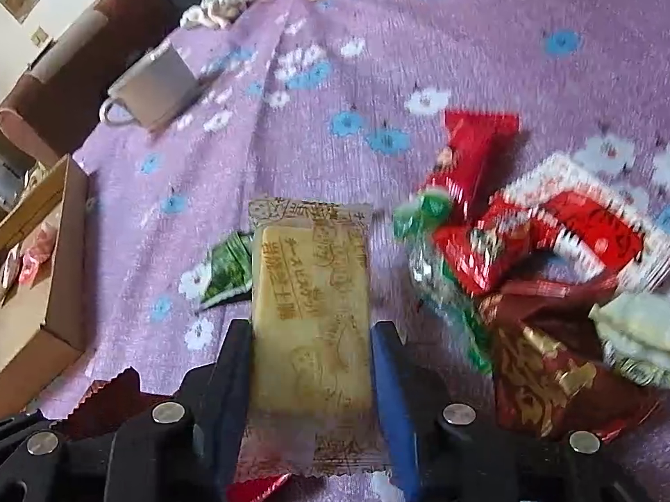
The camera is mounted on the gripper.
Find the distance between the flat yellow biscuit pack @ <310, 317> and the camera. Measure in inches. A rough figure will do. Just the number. 5
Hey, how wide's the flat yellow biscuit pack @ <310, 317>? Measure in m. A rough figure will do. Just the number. 0.03
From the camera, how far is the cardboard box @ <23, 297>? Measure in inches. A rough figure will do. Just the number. 14
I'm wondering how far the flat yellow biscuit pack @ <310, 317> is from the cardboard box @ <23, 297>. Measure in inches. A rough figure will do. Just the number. 15
